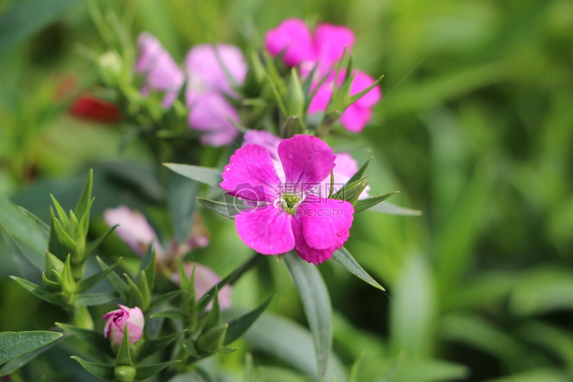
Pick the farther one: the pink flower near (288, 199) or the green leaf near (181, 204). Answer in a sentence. The green leaf is further away.
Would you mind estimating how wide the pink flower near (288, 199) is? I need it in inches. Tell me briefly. Best guess: 1.2 in.
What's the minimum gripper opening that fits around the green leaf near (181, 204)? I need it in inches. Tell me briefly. Maybe 0.3 in.
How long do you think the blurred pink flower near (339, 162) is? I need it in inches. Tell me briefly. Roughly 1.3 in at its longest.
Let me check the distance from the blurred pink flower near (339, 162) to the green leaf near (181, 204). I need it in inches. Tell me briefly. About 2.0 in.
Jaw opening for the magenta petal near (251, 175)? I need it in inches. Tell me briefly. Just about 0.5 in.
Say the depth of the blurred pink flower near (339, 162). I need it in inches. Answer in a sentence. Its depth is about 6.0 in.
